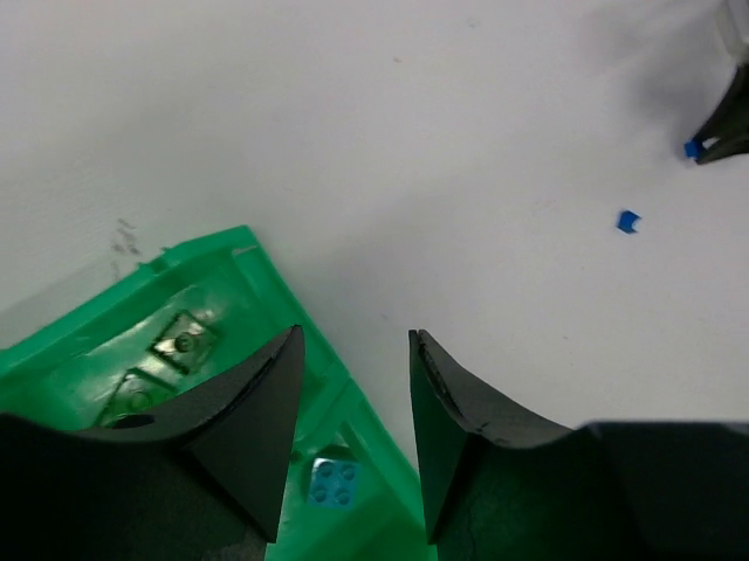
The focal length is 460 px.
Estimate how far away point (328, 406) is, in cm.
26.5
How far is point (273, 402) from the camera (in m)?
0.102
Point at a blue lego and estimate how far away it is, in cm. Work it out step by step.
Position in the image: (334, 476)
Opposite edges: (330, 506), (337, 459)
Size in the image = sqrt((337 - 330)^2 + (506 - 459)^2) = 48 px
Real size ≈ 3.1 cm
Distance = focal length * real size / size in the image = 460 * 3.1 / 48 = 29.7 cm
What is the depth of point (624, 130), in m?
0.430
